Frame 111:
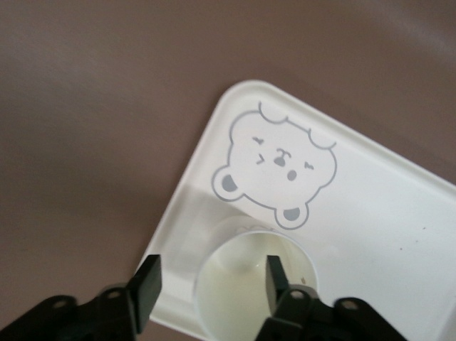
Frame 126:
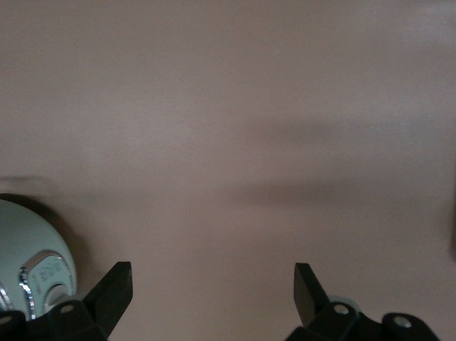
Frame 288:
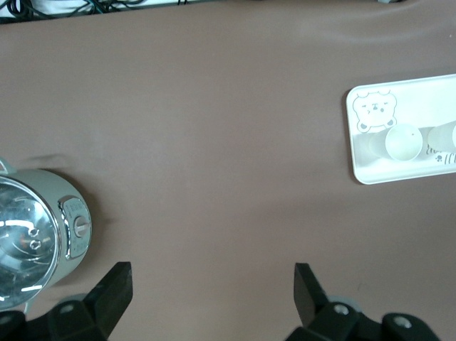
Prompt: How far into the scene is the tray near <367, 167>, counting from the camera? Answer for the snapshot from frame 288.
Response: roughly 0.625 m

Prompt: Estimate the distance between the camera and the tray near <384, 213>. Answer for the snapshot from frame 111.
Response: roughly 0.258 m

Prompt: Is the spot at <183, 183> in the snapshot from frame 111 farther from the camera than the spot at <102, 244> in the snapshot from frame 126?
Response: no

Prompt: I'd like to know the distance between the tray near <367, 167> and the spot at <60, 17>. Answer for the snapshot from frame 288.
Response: roughly 0.757 m

